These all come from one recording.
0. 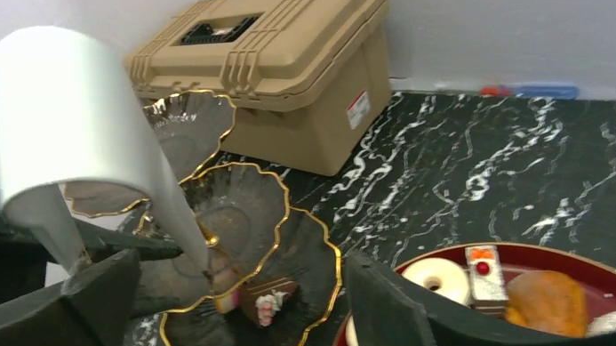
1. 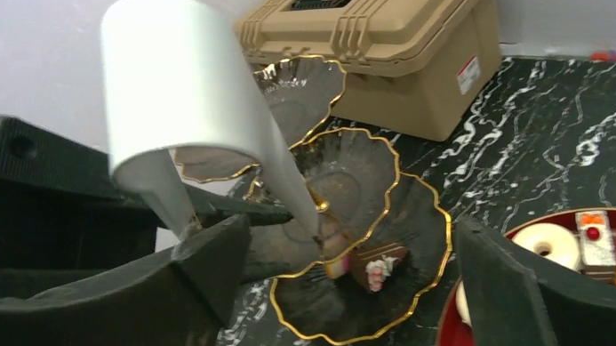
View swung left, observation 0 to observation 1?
Yes.
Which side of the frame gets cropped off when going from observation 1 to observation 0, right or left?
Left.
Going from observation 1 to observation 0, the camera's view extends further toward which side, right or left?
Right.
